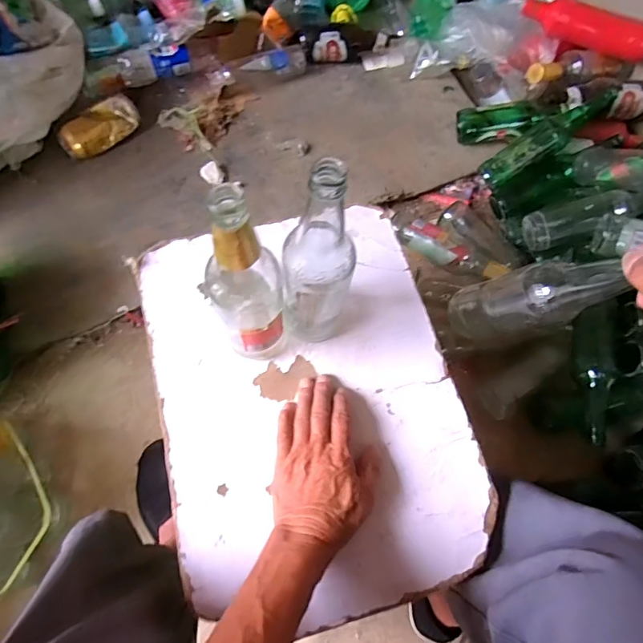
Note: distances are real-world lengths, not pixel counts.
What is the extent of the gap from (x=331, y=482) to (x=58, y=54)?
2.864ft

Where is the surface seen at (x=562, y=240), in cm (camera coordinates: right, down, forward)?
(41.3, -13.9, 79.4)

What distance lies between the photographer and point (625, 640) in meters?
0.282

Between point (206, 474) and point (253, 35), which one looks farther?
point (253, 35)

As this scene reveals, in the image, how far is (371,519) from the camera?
47.7cm

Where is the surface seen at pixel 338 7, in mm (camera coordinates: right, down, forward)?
(37, -673, 994)

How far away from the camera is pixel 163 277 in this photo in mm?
565

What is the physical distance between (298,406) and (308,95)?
77.9cm

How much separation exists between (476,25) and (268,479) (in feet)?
3.117

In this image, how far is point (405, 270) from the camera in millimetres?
586

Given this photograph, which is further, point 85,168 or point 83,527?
point 85,168

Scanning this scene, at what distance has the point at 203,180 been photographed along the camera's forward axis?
91.1 centimetres

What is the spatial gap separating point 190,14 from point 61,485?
0.935 m

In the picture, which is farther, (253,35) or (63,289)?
(253,35)

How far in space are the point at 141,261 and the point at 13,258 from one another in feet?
1.435

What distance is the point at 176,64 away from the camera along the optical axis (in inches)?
36.62

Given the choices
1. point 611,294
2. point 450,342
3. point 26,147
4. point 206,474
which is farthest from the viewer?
point 26,147

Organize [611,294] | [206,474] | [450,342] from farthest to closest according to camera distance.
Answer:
[450,342] → [206,474] → [611,294]

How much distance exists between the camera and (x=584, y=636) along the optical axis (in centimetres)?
30.1

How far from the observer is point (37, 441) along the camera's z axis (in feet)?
2.457

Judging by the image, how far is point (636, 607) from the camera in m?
0.283

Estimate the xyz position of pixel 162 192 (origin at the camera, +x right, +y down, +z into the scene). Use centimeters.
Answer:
(-31.2, -25.2, 90.8)

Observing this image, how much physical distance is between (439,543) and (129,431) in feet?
1.778
